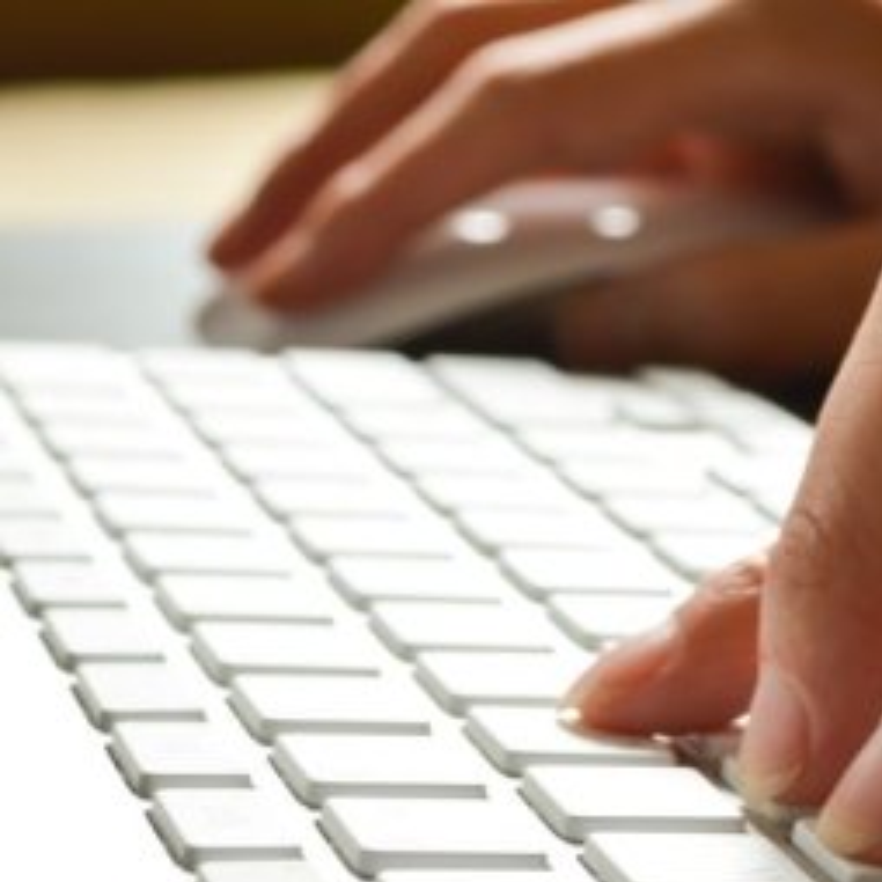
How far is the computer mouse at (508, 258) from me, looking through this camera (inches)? about 34.5in
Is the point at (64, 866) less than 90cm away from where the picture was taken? yep
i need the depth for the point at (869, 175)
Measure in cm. about 90.0cm
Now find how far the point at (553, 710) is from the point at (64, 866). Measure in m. about 0.081m
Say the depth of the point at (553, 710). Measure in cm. about 59.2cm
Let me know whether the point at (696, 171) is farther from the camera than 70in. nope
